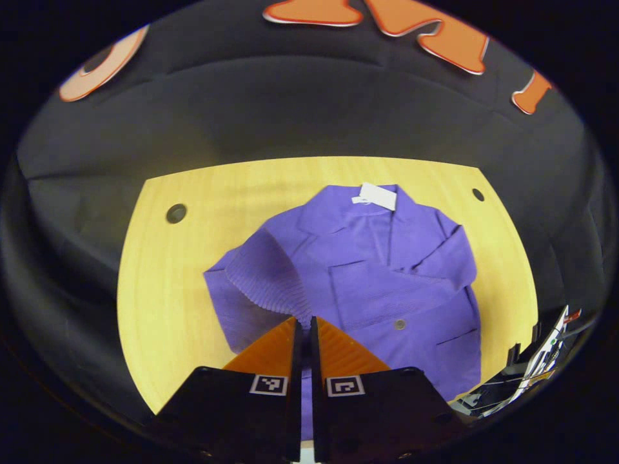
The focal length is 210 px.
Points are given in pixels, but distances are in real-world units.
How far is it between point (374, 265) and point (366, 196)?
190 mm

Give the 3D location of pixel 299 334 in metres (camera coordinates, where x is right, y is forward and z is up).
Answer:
(-0.006, 0.114, -0.072)

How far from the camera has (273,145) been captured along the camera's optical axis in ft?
1.480

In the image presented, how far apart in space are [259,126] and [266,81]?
0.410ft

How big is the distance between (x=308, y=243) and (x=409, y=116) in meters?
0.391

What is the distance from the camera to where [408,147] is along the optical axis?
482 mm

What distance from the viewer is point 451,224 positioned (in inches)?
17.58

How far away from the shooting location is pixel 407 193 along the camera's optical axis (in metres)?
0.495

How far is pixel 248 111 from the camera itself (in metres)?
0.320

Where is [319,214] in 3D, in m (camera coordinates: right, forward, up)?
(0.021, 0.435, 0.043)

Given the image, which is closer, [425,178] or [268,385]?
[268,385]

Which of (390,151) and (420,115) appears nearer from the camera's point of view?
(420,115)

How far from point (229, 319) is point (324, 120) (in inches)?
18.44

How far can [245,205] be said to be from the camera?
1.508 ft

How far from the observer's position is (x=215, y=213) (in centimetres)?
44.6

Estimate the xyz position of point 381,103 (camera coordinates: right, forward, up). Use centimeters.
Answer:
(14.3, 31.6, 29.0)

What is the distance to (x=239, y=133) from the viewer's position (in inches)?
14.96

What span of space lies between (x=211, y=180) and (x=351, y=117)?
0.388 meters

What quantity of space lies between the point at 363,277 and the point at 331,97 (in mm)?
389

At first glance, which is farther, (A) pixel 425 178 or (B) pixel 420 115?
(A) pixel 425 178

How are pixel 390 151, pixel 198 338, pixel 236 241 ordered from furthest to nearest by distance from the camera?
pixel 390 151 > pixel 236 241 > pixel 198 338

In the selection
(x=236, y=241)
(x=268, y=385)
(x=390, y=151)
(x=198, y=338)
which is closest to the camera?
(x=268, y=385)

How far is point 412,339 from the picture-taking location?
307mm
